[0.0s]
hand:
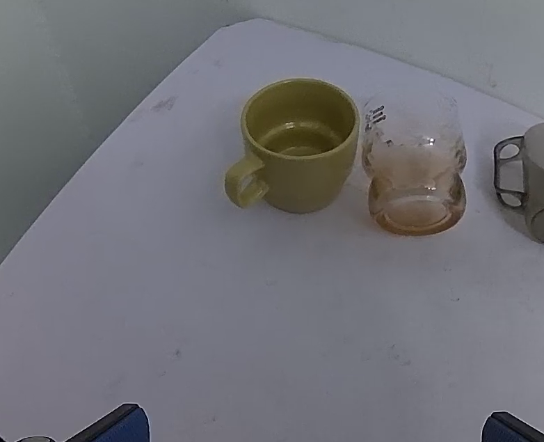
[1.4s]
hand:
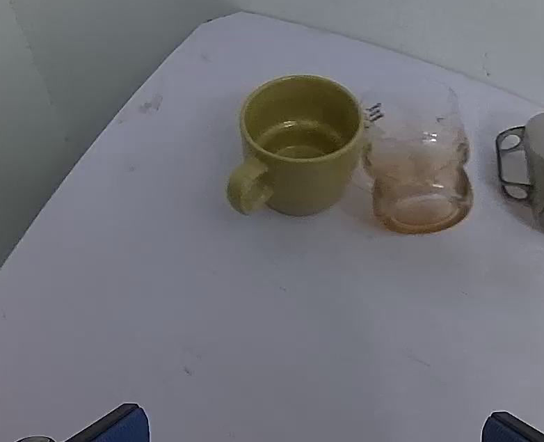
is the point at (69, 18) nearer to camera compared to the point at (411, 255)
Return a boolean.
False

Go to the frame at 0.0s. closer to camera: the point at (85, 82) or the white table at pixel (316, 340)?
Going with the white table at pixel (316, 340).

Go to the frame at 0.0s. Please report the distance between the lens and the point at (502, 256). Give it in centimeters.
The point at (502, 256) sits about 36.7cm away.

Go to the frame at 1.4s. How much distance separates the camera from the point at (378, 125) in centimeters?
35.2cm from the camera.

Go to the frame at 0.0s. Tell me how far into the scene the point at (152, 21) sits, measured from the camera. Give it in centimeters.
About 59.6cm.

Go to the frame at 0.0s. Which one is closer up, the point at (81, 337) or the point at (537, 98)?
The point at (81, 337).

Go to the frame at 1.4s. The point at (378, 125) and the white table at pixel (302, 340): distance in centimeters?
They're about 15.4cm apart.

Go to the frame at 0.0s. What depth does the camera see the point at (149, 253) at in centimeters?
About 38.0cm.

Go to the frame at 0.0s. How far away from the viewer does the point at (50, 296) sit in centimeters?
About 36.3cm.

